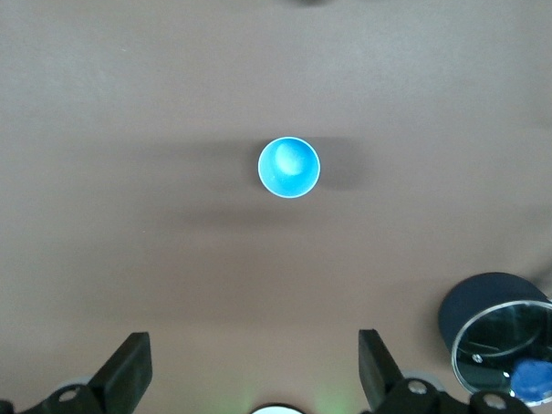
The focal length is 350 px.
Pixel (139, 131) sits 20.8 inches from the camera.
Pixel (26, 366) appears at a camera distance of 28.4 inches.
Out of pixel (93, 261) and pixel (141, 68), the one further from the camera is pixel (93, 261).
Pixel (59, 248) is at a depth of 24.2 inches.
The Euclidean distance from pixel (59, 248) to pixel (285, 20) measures 20.7 inches.
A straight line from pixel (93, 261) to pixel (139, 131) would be 9.9 inches long.
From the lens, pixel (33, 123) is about 21.6 inches away.
